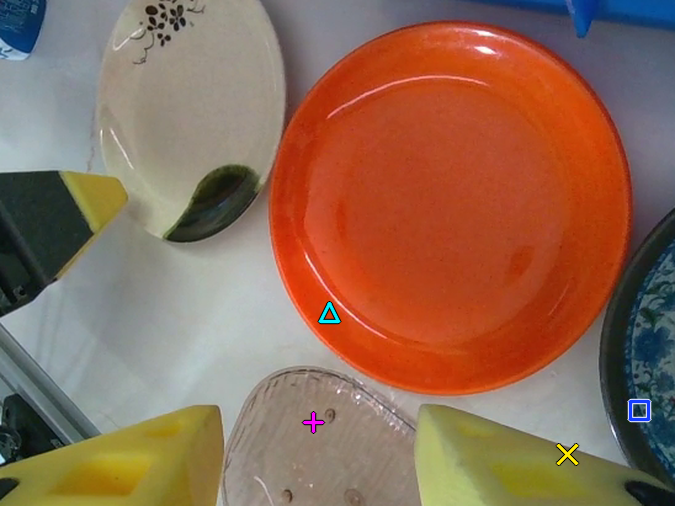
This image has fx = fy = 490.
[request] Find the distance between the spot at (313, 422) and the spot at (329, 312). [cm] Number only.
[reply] 6.1
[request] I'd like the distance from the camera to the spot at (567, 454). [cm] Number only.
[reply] 7.2
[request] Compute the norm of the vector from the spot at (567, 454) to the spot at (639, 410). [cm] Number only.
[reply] 12.4
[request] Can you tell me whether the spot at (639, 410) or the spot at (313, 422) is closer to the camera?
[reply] spot at (639, 410)
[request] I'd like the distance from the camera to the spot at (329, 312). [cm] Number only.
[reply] 23.4
